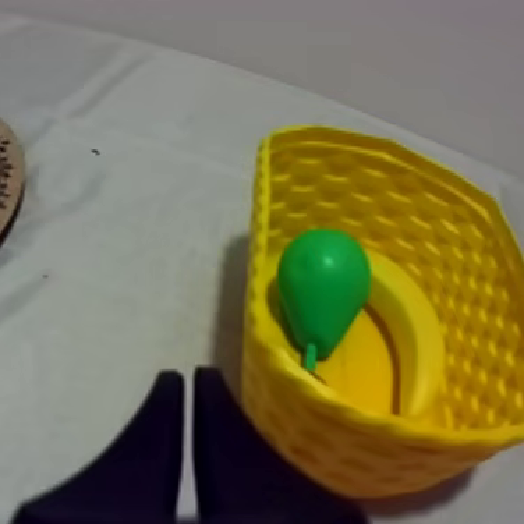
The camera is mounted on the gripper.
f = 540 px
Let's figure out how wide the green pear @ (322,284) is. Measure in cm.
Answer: 5.6 centimeters.
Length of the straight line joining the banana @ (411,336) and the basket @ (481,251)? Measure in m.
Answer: 0.079 meters.
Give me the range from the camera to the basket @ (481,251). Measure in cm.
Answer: 34.3 centimeters.
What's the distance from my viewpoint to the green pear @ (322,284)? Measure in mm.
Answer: 314 millimeters.
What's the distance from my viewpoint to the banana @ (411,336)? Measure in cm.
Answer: 34.2 centimeters.
